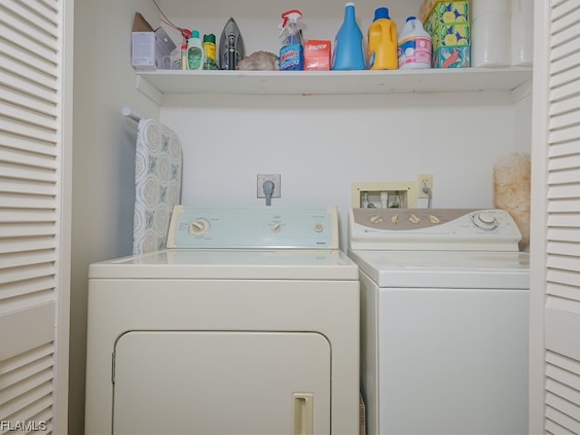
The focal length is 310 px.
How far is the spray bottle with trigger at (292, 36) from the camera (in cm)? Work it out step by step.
Edges: (290, 9), (290, 70)
Actual span ≈ 28.8 cm
Span in pixels = 70 - 9 = 61 px
Distance = focal length × actual span / span in pixels = 310 × 28.8 / 61 = 146.4 cm
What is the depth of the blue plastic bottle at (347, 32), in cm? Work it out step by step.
Edges: (349, 2), (349, 70)
Actual span ≈ 31.0 cm
Span in pixels = 70 - 2 = 68 px
Distance = focal length × actual span / span in pixels = 310 × 31.0 / 68 = 141.3 cm
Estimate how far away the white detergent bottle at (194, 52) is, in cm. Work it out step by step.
Edges: (195, 30), (195, 70)
Actual span ≈ 18.5 cm
Span in pixels = 70 - 30 = 40 px
Distance = focal length × actual span / span in pixels = 310 × 18.5 / 40 = 143.4 cm
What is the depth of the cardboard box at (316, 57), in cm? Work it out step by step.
Edges: (317, 39), (317, 70)
Actual span ≈ 14.4 cm
Span in pixels = 70 - 39 = 31 px
Distance = focal length × actual span / span in pixels = 310 × 14.4 / 31 = 144.0 cm
